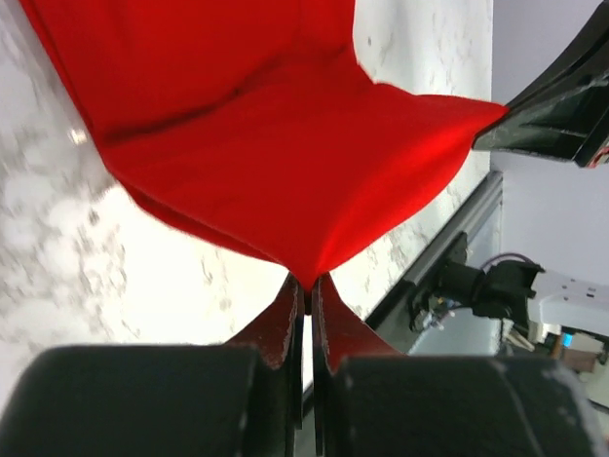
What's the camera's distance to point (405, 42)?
Around 42.9 cm.

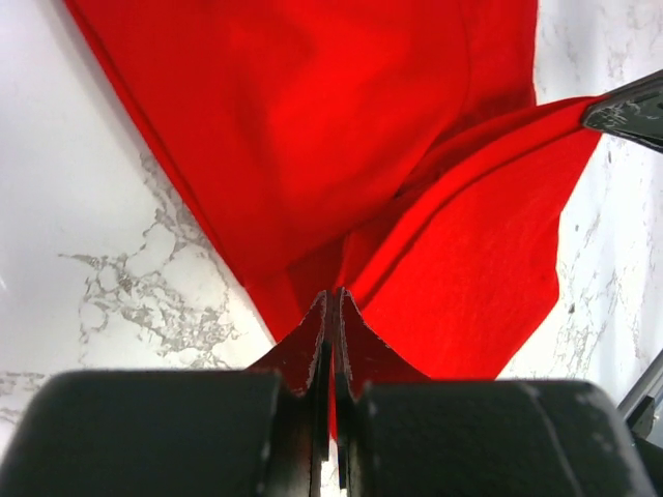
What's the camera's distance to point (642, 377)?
Around 58.7 cm.

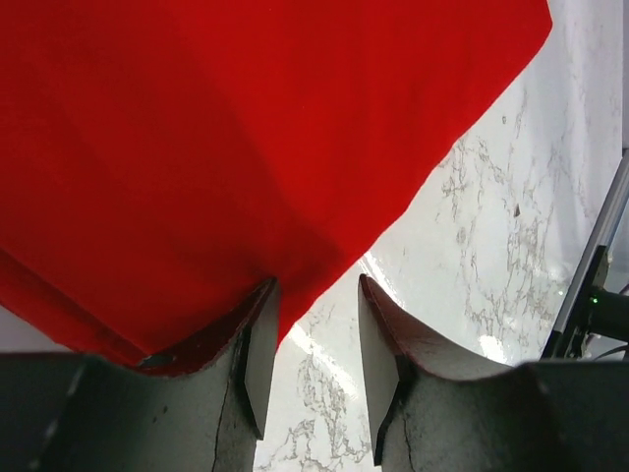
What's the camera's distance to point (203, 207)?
Around 11.5 cm.

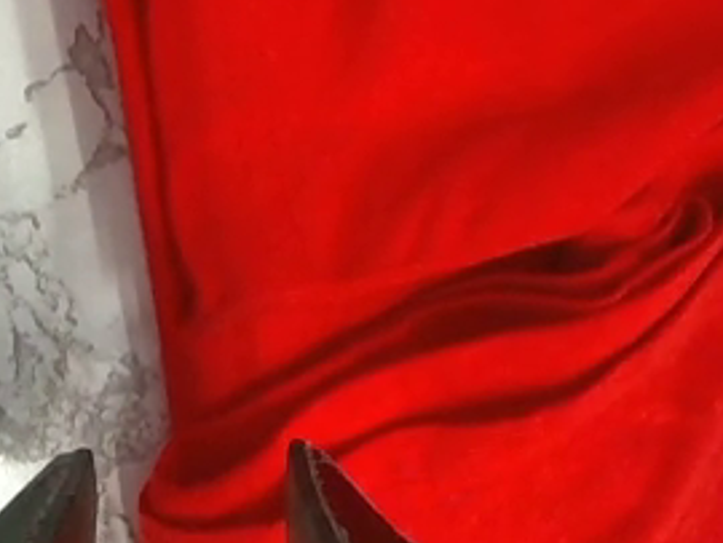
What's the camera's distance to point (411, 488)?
Around 18.9 cm.

